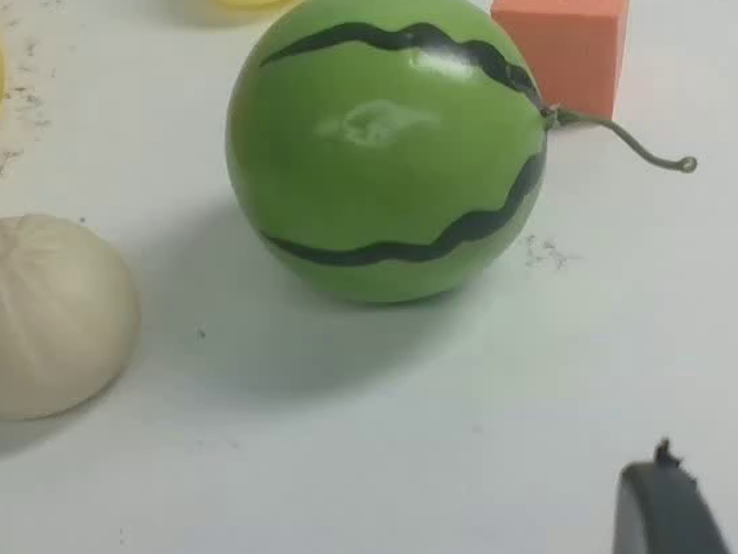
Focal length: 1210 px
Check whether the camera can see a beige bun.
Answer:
yes
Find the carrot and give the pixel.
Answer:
There isn't a carrot in this view.
